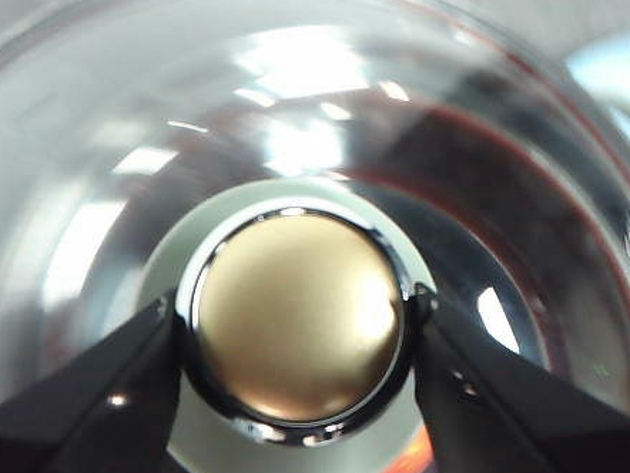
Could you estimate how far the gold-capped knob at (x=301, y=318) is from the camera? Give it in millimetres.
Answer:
That's 113 mm.
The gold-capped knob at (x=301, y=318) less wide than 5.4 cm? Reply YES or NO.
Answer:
YES.
